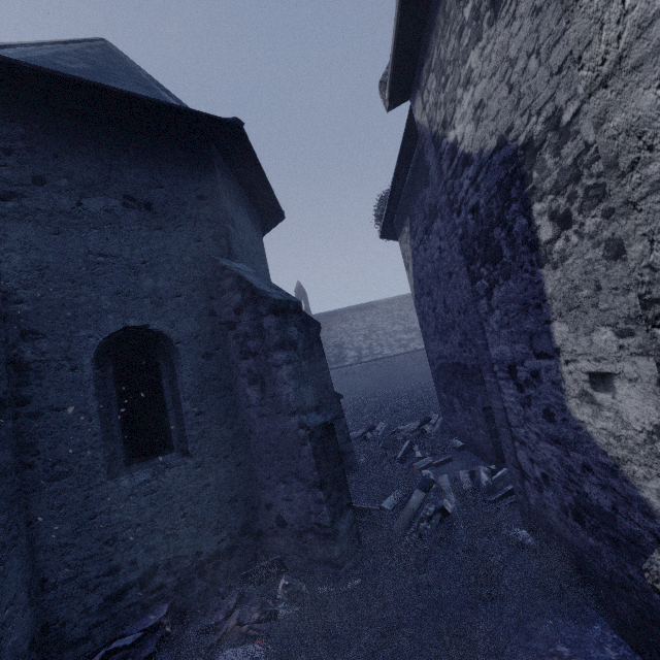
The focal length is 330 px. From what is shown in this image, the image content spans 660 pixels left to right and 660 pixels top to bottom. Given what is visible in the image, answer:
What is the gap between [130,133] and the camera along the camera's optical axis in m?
5.11

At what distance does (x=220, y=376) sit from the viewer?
16.7 ft

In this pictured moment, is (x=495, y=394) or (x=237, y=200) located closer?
(x=495, y=394)

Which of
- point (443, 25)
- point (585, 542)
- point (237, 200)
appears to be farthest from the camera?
point (237, 200)

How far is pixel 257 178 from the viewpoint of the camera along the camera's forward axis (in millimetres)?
7148

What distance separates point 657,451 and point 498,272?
2.14m

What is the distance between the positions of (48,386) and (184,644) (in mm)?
3299

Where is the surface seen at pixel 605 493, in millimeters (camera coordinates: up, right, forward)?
(-1375, 2320, 2775)

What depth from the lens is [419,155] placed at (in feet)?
24.2

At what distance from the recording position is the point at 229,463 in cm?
489

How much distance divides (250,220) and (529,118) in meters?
6.17

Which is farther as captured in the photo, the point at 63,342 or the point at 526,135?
the point at 63,342

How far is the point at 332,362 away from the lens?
30391 mm

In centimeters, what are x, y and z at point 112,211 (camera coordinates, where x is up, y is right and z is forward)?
(169, -311, 473)

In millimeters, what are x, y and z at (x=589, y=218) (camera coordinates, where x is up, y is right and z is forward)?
(784, 1817, 2312)

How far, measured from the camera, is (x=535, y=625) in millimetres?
3311

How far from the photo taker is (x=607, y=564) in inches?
116

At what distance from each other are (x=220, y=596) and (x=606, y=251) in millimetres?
5684

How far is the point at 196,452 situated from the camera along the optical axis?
4680 millimetres

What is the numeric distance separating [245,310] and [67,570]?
3.65 meters

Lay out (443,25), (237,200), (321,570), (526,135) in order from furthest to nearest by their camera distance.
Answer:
(237,200) → (321,570) → (443,25) → (526,135)

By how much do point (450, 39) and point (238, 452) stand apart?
5.91 meters

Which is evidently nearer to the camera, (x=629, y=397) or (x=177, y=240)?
(x=629, y=397)
